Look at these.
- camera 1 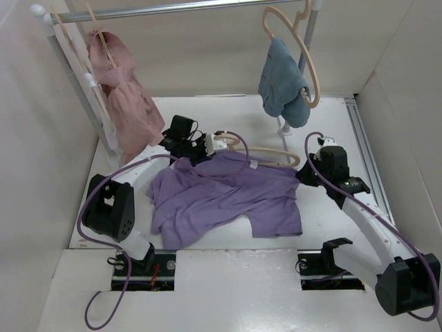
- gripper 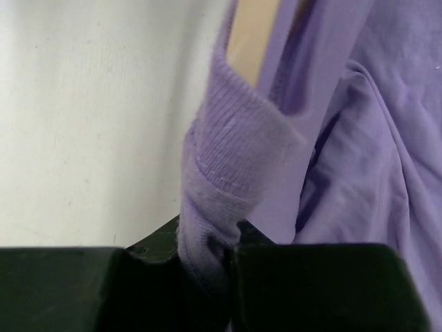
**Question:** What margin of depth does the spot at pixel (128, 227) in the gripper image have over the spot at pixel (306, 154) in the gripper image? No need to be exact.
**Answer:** 10 centimetres.

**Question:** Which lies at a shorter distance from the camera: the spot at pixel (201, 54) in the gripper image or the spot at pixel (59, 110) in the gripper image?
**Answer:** The spot at pixel (201, 54) in the gripper image.

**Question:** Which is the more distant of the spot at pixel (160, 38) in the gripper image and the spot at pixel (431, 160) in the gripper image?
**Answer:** The spot at pixel (160, 38) in the gripper image.

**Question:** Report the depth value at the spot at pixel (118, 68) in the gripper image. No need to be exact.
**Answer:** 28 centimetres.

